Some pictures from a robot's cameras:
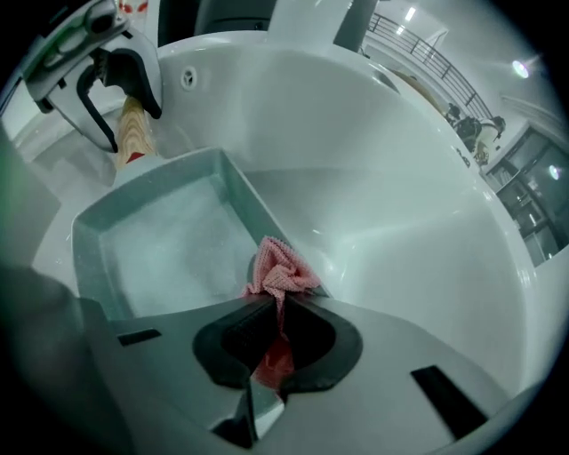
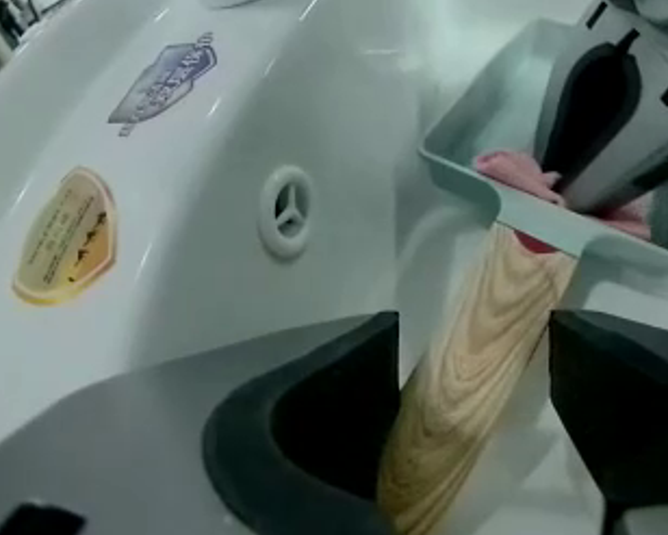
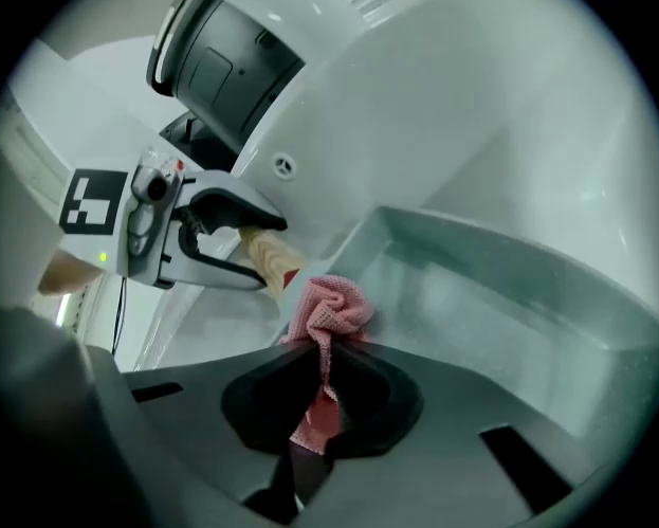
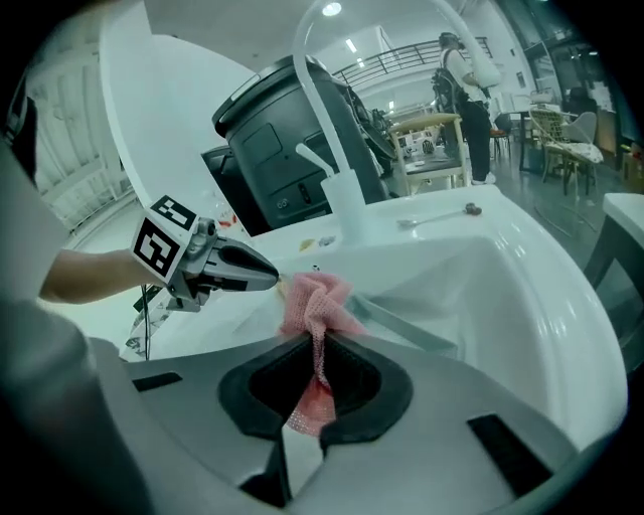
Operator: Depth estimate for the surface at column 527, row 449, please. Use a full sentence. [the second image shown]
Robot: The image puts the surface at column 527, row 449 at a depth of 143 mm.
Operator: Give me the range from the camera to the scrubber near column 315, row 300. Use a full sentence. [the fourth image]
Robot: The depth of the scrubber near column 315, row 300 is 108 mm.
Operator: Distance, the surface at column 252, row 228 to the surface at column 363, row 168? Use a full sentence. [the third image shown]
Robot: In the real scene, the surface at column 252, row 228 and the surface at column 363, row 168 are separated by 129 mm, point to point.
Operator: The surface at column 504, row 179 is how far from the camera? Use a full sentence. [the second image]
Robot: Along the camera's viewing axis, the surface at column 504, row 179 is 138 mm out.
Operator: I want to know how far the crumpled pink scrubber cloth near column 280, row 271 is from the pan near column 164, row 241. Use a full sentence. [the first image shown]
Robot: The crumpled pink scrubber cloth near column 280, row 271 and the pan near column 164, row 241 are 110 mm apart.
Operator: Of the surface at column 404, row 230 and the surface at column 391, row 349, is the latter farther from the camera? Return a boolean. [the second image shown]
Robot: False
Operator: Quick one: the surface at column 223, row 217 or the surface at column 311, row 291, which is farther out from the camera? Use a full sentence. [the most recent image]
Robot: Comparing the surface at column 311, row 291 with the surface at column 223, row 217, the object at greater depth is the surface at column 223, row 217.
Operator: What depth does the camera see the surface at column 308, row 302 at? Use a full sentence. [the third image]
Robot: The z-distance from the camera to the surface at column 308, row 302 is 113 mm.
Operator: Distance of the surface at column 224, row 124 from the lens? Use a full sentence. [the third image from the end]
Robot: Measured from the camera, the surface at column 224, row 124 is 85 mm away.
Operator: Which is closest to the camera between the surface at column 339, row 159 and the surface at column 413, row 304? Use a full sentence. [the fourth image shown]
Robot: Between the surface at column 413, row 304 and the surface at column 339, row 159, the nearer to the camera turns out to be the surface at column 339, row 159.
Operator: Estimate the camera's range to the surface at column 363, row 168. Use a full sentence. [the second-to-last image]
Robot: The camera is separated from the surface at column 363, row 168 by 109 mm.
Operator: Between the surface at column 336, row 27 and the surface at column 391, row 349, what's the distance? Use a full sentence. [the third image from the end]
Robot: The surface at column 336, row 27 and the surface at column 391, row 349 sit about 120 mm from each other.
